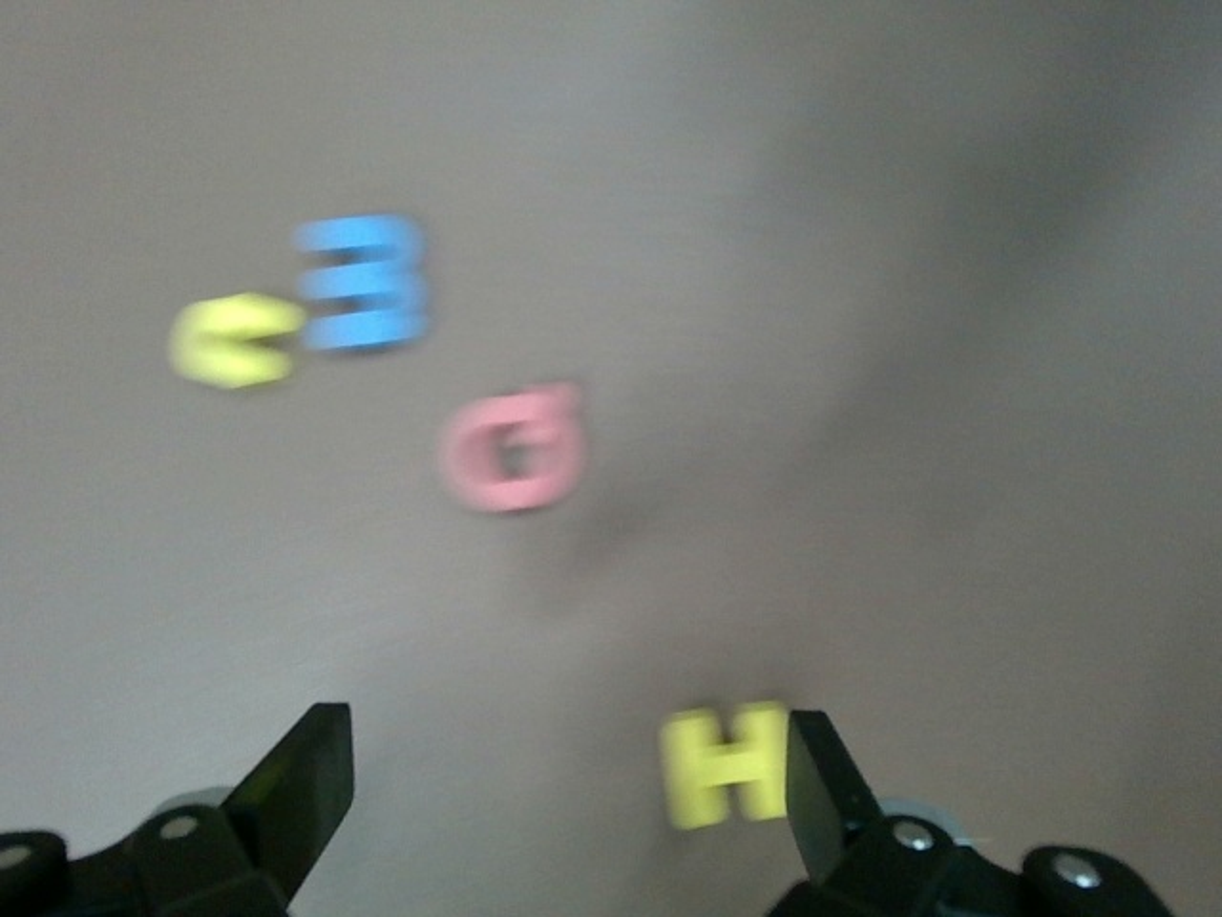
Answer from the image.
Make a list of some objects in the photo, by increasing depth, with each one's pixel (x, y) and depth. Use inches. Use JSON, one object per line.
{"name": "yellow letter H", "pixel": [697, 765], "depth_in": 8.3}
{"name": "blue number 3", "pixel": [377, 289], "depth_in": 8.3}
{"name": "yellow letter C", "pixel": [214, 342], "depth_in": 8.4}

